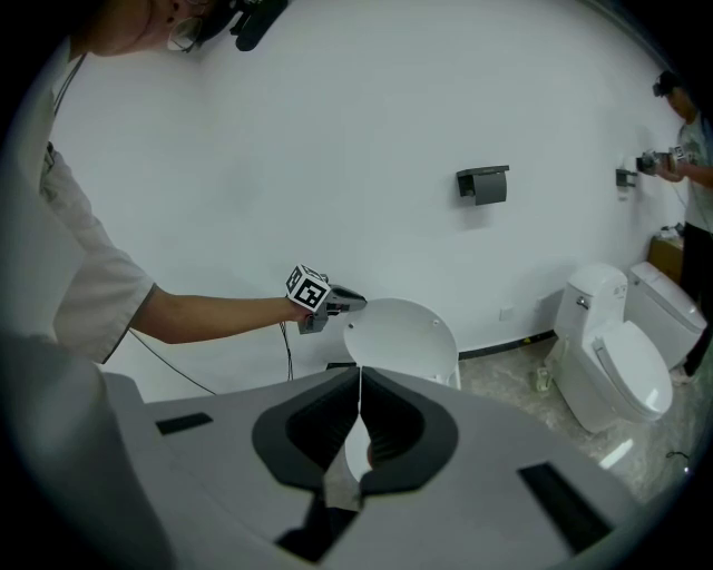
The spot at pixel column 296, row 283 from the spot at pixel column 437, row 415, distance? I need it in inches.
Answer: Roughly 12.6 inches
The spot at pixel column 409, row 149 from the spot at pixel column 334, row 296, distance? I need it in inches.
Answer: Roughly 24.1 inches
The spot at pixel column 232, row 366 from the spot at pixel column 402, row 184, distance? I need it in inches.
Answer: Roughly 65.3 inches
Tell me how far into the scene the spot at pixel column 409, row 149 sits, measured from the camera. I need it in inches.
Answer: Roughly 20.7 inches
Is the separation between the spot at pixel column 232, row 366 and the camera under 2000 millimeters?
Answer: Yes
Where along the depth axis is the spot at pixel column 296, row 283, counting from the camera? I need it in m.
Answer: Roughly 0.326 meters
